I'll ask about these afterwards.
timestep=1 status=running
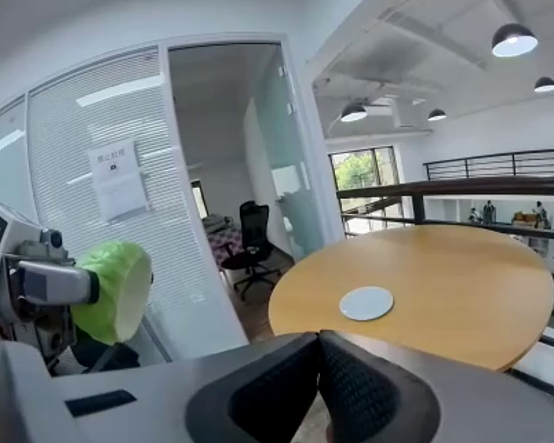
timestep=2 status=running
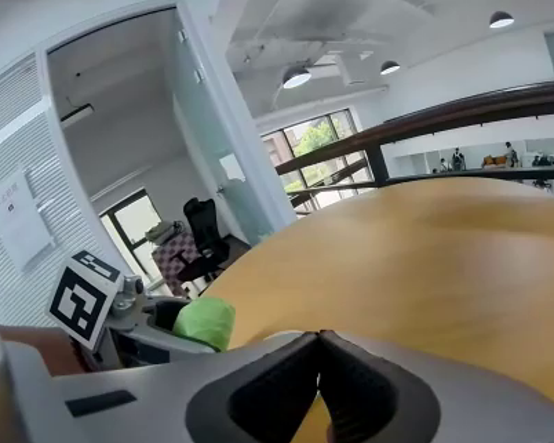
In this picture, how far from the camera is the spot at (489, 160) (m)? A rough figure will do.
3.5 metres.
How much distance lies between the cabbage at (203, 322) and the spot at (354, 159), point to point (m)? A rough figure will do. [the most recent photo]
6.3 metres.
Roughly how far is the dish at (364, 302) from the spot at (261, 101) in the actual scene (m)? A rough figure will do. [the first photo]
2.3 metres.
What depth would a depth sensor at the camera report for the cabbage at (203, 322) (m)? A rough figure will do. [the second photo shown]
0.2 metres.
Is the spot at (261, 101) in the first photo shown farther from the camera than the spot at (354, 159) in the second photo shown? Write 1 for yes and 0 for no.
0
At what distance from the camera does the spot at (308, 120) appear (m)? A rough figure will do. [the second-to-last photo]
1.6 metres.
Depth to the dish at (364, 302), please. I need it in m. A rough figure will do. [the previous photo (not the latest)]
0.5 metres.
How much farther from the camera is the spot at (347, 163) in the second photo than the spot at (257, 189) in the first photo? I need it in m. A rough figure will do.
1.3 metres.
